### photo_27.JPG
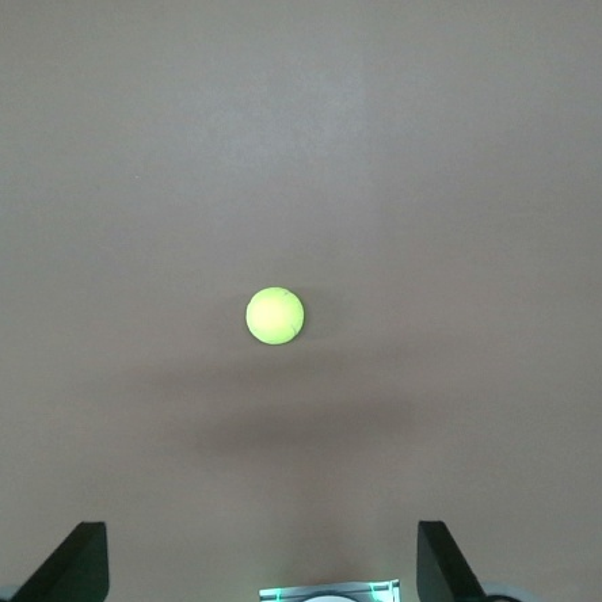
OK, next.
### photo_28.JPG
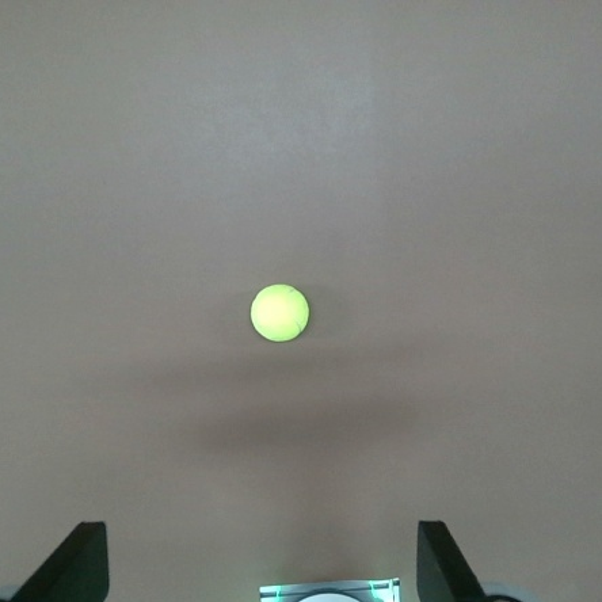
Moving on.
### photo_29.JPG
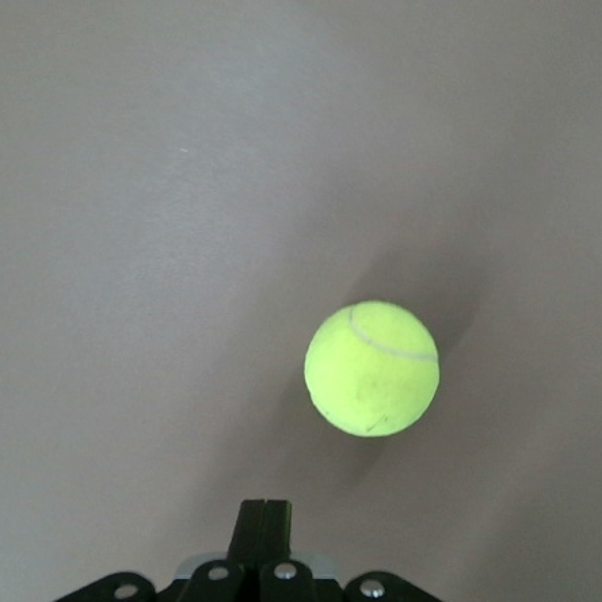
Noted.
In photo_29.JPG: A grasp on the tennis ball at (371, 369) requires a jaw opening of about 62 mm.
